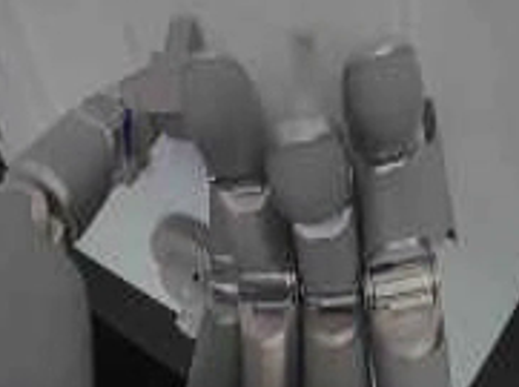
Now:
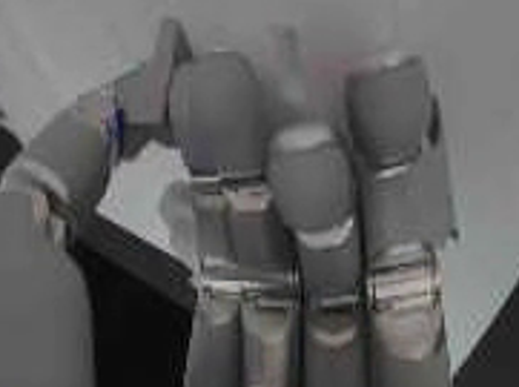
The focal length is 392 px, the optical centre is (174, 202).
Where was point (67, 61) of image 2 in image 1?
[73, 75]
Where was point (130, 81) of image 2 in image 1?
[139, 80]
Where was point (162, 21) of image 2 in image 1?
[177, 21]
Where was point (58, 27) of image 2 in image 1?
[69, 37]
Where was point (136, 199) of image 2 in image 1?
[127, 232]
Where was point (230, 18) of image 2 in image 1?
[248, 24]
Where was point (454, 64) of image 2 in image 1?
[455, 76]
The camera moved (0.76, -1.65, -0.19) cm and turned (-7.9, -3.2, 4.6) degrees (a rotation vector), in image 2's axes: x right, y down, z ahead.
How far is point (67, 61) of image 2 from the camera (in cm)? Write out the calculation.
In image 1: (73, 75)
Lens distortion: too large to triangulate
Depth: about 18.0 cm
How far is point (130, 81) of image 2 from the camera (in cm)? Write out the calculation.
In image 1: (139, 80)
Lens distortion: too large to triangulate
Depth: about 11.5 cm
